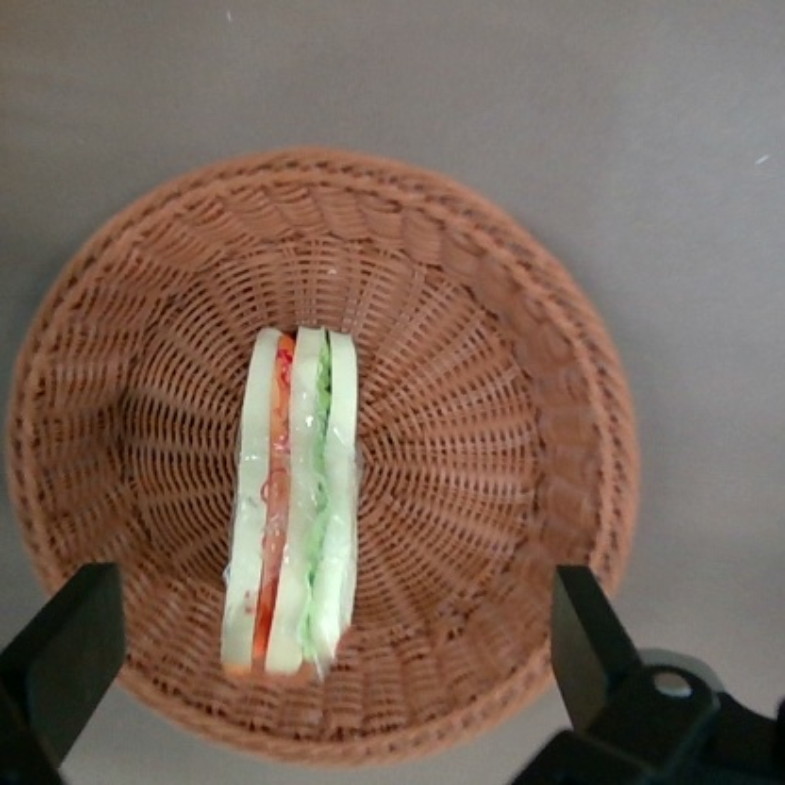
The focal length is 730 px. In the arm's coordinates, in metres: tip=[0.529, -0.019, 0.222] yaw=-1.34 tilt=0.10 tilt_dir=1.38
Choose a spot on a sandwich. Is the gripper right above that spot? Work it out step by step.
Sandwich: at (291, 512)
Going straight down, the gripper lands at: (409, 399)
Gap right in the image ≈ -0.044 m
Gap up in the image ≈ -0.035 m
Image right, in the arm's axes = (cos(yaw), sin(yaw)) = (cos(-1.34), sin(-1.34)) = (0.229, -0.973)
Image up, in the arm's axes = (-sin(yaw), cos(yaw)) = (0.973, 0.229)
Move = gap right * image right + gap up * image up = -0.044 * (0.229, -0.973) + (-0.035) * (0.973, 0.229) = (-0.044, 0.035) m
Target = tip + move = (0.529, -0.019) + (-0.044, 0.035) = (0.485, 0.016) m
Length of the move = sqrt((-0.044)^2 + 0.035^2) = 0.056 m
Lined up (within 0.02 m)? 0.056 >= 0.02, so no
